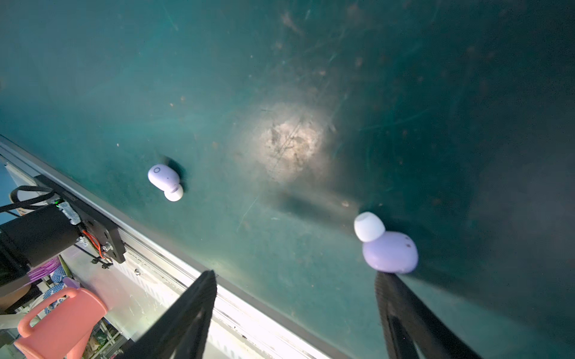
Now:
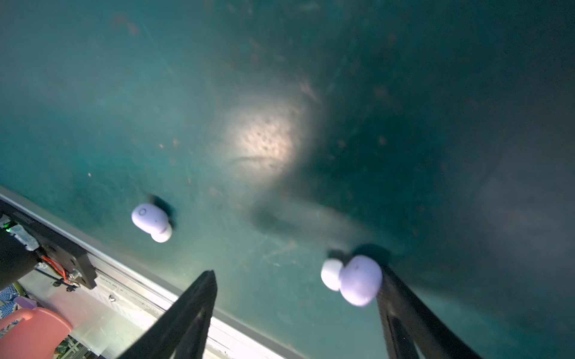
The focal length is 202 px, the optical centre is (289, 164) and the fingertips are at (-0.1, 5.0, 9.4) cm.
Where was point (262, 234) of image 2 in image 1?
[260, 186]
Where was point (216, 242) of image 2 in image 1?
[221, 200]
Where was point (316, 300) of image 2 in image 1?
[313, 255]
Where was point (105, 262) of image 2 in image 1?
[133, 236]
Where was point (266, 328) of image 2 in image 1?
[270, 295]
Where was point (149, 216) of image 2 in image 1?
[162, 173]
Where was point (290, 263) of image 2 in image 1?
[286, 214]
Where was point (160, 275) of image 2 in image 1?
[178, 246]
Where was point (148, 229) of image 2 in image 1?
[162, 185]
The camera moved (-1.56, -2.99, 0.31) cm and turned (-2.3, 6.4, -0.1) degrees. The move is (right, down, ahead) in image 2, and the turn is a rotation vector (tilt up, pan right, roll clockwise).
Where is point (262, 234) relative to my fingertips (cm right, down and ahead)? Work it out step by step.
In image 1: (260, 186)
Lens distortion: small
Corrected for the turn = (260, 186) rotated by (2.3, -6.4, 0.1) degrees = (237, 178)
Parallax in y = 178 - 234 = -56 px
Pixels from centre = 178 - 164 = 14 px
Depth = (focal length * move down - pixels from centre * move ahead) / parallax = (202 * (-2.99) - 14 * 0.31) / (-56) = (-603.98 - 4.34) / (-56) = -608.32 / (-56) = 10.9 cm
Right of the camera ≈ -1.5 cm
Down from the camera ≈ 3.6 cm
From the fingertips = (right, down, depth) - fingertips = (-1.5, 3.6, 10.9) - (-0.1, 5.0, 9.4) = (-1.4, -1.4, 1.5) cm
Would the fingertips close on that exact spot? no
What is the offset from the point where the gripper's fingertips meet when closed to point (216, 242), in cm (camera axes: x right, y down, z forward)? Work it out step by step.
In image 1: (221, 200)
Lens distortion: small
Corrected for the turn = (221, 200) rotated by (2.3, -6.4, 0.1) degrees = (195, 193)
Parallax in y = 193 - 242 = -49 px
Pixels from centre = 193 - 164 = 29 px
Depth = (focal length * move down - pixels from centre * move ahead) / parallax = (202 * (-2.99) - 29 * 0.31) / (-49) = (-603.98 - 8.99) / (-49) = -612.97 / (-49) = 12.5 cm
Right of the camera ≈ -4.5 cm
Down from the camera ≈ 4.5 cm
From the fingertips = (right, down, depth) - fingertips = (-4.5, 4.5, 12.5) - (-0.1, 5.0, 9.4) = (-4.4, -0.5, 3.1) cm
Would the fingertips close on that exact spot? no
